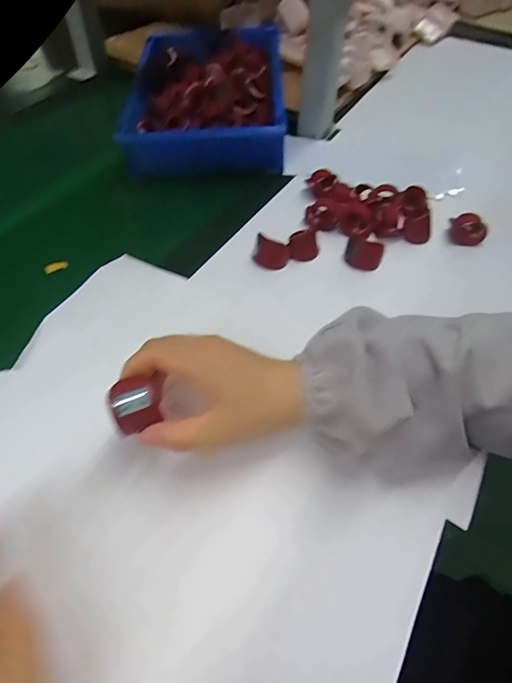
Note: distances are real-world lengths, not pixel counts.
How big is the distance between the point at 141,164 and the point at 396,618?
1.784 feet

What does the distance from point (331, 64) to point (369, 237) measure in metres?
0.25

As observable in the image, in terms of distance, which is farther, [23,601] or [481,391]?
[481,391]

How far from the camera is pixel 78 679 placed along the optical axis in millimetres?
234

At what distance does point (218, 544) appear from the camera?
1.015 ft

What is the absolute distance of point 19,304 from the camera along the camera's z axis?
139.0 centimetres

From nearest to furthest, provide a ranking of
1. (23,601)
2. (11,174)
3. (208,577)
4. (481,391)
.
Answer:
(23,601) → (481,391) → (208,577) → (11,174)

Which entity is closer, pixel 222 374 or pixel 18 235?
pixel 222 374

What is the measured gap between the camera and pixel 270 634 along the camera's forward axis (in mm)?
284

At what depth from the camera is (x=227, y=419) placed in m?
0.27

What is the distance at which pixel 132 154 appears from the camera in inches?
20.53

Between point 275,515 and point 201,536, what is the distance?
5.8 cm

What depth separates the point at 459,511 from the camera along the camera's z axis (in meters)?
0.29

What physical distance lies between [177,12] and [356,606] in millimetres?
1120

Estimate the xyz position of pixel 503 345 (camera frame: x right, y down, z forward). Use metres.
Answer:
(0.164, 0.003, 0.275)

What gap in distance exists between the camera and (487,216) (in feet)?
4.93

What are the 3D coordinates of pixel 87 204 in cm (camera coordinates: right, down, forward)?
(-53.5, -43.5, 131.5)

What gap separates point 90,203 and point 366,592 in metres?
1.33

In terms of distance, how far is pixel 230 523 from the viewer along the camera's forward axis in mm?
317

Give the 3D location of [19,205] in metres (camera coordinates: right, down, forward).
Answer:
(-0.735, -0.424, 1.288)

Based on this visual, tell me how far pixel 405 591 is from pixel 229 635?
0.12 meters

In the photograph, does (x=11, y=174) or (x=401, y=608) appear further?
(x=11, y=174)

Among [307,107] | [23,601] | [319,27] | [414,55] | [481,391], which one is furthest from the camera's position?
[414,55]
